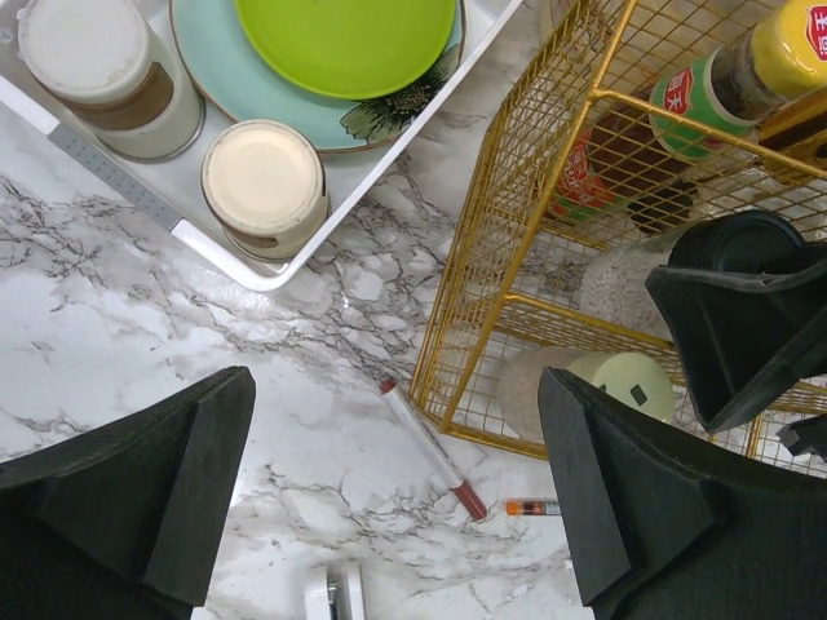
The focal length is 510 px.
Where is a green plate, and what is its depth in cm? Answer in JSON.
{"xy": [340, 48], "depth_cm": 35.8}
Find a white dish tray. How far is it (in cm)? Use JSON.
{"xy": [173, 187], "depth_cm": 35.1}
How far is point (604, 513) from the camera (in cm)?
9.8
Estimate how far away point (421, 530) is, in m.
0.371
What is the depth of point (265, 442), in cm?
35.6
